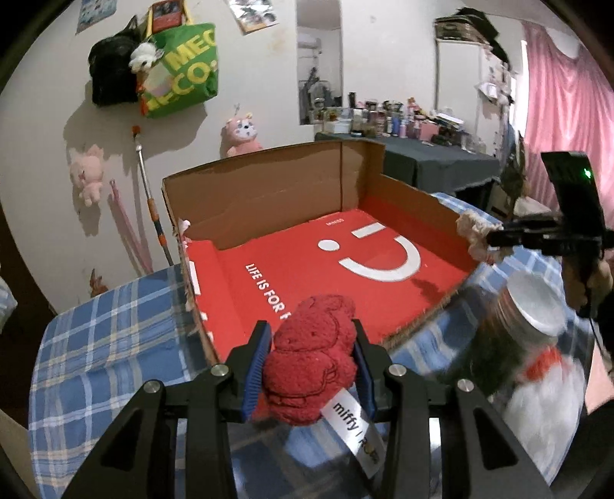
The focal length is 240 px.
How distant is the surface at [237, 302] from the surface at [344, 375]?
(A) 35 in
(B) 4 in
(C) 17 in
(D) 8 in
D
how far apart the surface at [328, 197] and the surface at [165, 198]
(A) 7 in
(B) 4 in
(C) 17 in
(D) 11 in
D
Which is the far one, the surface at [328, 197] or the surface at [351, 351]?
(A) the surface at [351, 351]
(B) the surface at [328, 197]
B
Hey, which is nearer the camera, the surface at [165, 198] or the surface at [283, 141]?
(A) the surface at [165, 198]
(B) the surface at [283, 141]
A
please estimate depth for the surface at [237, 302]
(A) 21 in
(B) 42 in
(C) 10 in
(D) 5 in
C
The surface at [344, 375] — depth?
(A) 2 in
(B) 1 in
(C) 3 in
C
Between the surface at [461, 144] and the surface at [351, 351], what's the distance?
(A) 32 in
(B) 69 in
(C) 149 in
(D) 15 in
B
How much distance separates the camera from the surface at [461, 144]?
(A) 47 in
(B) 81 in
A
